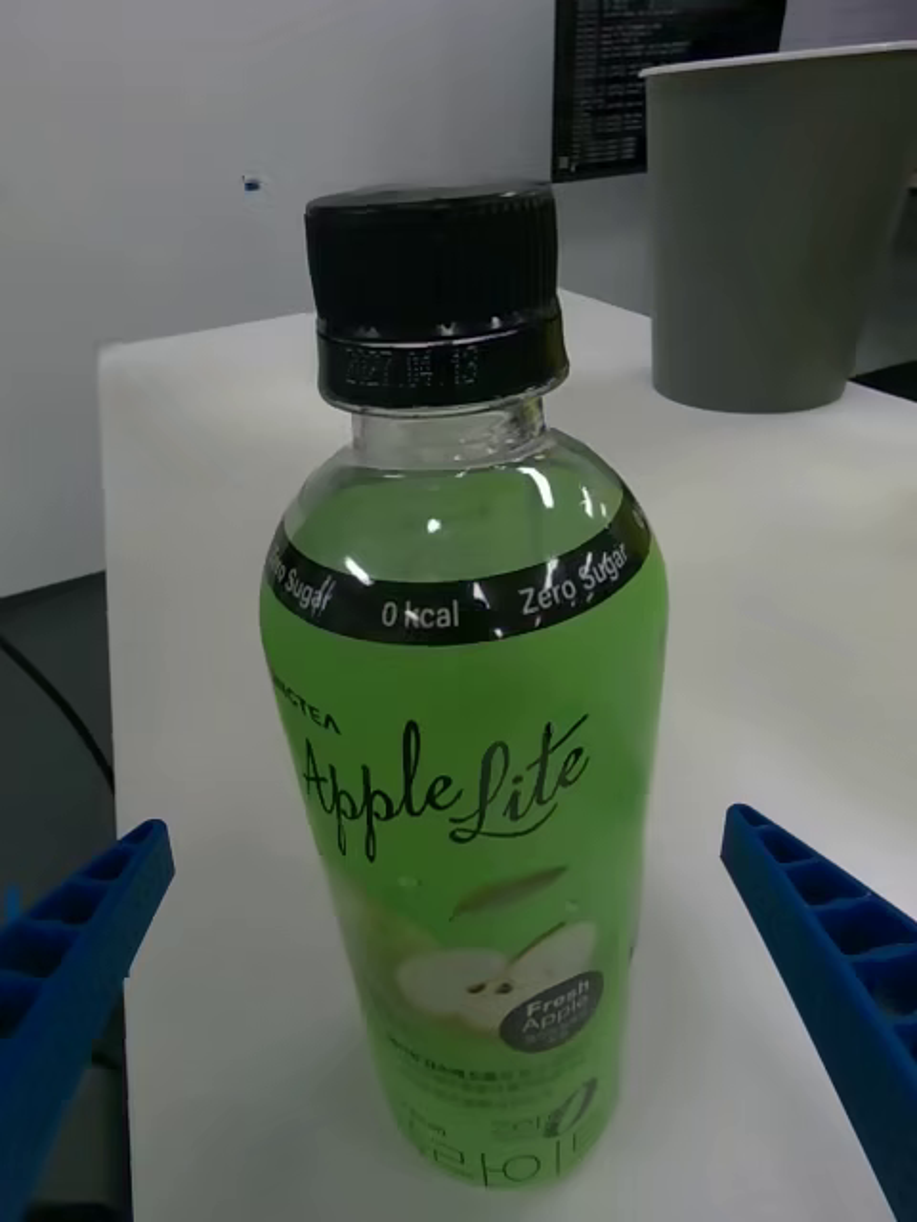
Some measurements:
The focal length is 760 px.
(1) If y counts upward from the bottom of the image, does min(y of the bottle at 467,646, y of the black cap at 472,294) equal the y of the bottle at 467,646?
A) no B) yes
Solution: B
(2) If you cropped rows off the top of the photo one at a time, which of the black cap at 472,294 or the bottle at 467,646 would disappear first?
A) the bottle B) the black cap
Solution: B
